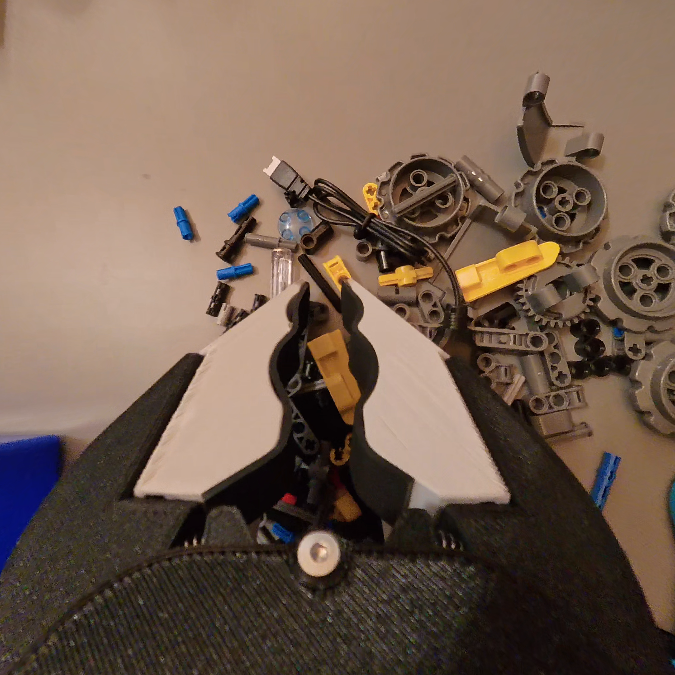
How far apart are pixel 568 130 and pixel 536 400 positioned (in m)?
0.119

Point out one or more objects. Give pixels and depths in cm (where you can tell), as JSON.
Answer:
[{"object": "thin black axle", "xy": [314, 274]}, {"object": "grey table", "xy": [220, 77], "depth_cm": 17.1}, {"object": "black cable", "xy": [384, 236]}]

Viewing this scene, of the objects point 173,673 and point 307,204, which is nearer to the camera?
point 173,673

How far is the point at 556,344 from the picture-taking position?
0.497 feet

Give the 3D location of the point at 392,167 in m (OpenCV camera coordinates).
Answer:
(0.023, -0.075, 0.156)

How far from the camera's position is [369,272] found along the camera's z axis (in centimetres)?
16.2

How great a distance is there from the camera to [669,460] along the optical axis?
0.504 ft

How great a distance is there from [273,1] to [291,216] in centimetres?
11.4

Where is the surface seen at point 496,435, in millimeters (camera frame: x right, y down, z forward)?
(32, 19, 77)

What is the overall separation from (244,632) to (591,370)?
0.155 meters

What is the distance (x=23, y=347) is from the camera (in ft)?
0.544

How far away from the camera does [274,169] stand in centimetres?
15.5

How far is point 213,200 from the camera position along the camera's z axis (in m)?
0.167

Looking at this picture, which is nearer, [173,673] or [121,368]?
[173,673]

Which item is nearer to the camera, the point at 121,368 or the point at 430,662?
the point at 430,662

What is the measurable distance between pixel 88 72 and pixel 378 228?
0.169 metres

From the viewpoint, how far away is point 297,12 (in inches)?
6.74

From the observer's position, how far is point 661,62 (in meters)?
0.163
